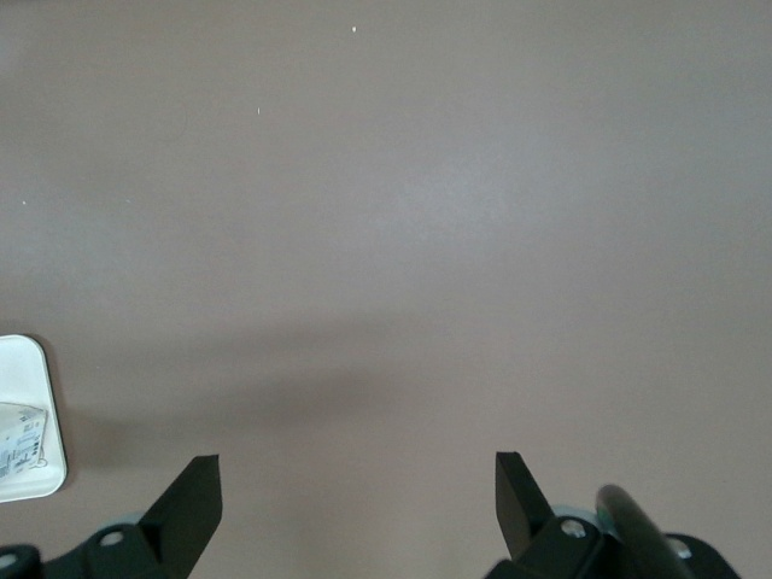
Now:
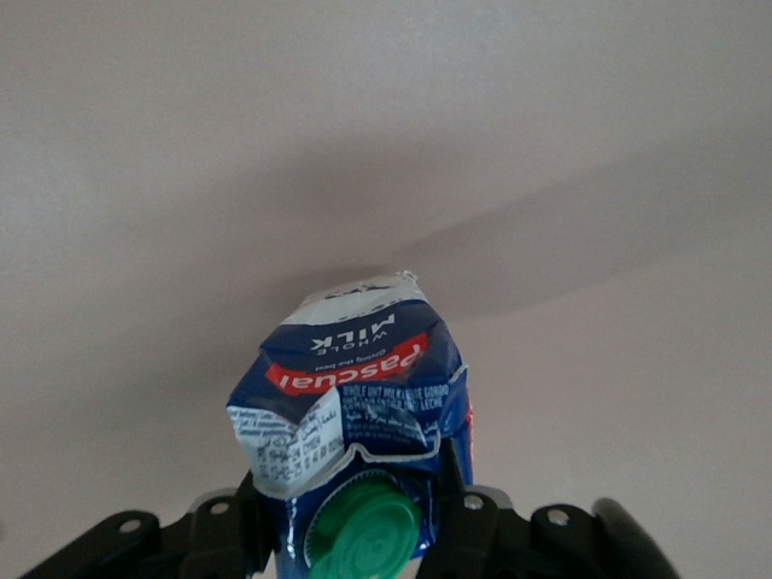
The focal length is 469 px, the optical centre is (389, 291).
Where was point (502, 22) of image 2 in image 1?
[500, 202]
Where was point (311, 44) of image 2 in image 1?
[399, 191]
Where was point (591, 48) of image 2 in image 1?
[545, 224]
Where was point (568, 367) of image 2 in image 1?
[517, 417]
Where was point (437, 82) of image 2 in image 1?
[462, 224]
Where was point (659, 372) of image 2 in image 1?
[577, 433]
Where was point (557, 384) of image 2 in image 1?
[509, 429]
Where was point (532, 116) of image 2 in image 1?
[511, 252]
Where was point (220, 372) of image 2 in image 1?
[284, 375]
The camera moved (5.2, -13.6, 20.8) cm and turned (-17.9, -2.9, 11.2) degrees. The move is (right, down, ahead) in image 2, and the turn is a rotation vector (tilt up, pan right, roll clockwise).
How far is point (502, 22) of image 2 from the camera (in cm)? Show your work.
Match in image 1: (500, 202)
Lens distortion: small
With the camera's turn undone = (500, 202) rotated by (17.9, 2.9, -11.2) degrees = (503, 7)
Shift in y = 7 - 22 = -15 px
Pixels from centre = 7 - 291 = -284 px
Depth = (focal length * move down - pixels from centre * move ahead) / shift = (469 * (-13.6) - (-284) * 20.8) / (-15) = (-6378.4 - (-5907.2)) / (-15) = -471.2 / (-15) = 31.4 cm
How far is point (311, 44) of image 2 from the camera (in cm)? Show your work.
Match in image 1: (399, 191)
Lens distortion: small
With the camera's turn undone = (399, 191) rotated by (17.9, 2.9, -11.2) degrees = (388, 19)
Shift in x = 388 - 311 = 77 px
Pixels from centre = 388 - 389 = -1 px
Depth = (focal length * move right - pixels from centre * move ahead) / shift = (469 * 5.2 - (-1) * 20.8) / 77 = (2438.8 - (-20.8)) / 77 = 2459.6 / 77 = 31.9 cm
